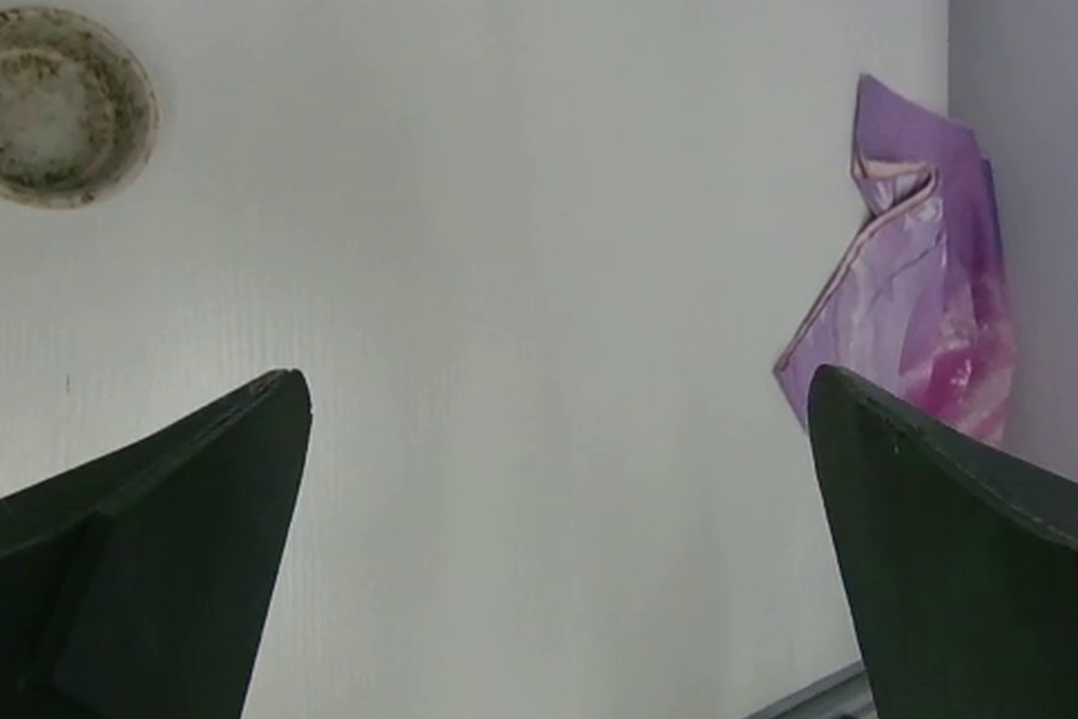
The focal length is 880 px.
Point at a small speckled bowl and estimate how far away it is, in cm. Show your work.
Location: (43, 106)
Opposite edges: (45, 7), (45, 206)
Span in the image = 206 - 7 = 199 px
Real span ≈ 7.3 cm
Depth = focal length · real span / span in the image = 880 · 7.3 / 199 = 32.3 cm
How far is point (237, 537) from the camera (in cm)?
11.7
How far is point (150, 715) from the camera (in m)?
0.093
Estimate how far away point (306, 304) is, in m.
0.414
